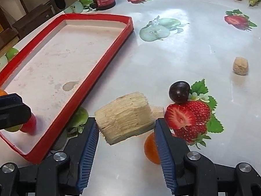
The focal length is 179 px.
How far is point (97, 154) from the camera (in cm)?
19.4
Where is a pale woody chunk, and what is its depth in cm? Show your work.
Position in the image: (125, 120)
Edges: (99, 130), (149, 106)
Size in the image = sqrt((149 - 99)^2 + (130 - 106)^2) = 55 px
Real size: about 3.7 cm
Distance = focal length * real size / size in the image = 179 * 3.7 / 55 = 12.0 cm
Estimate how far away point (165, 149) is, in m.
0.090
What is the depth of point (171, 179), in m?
0.071
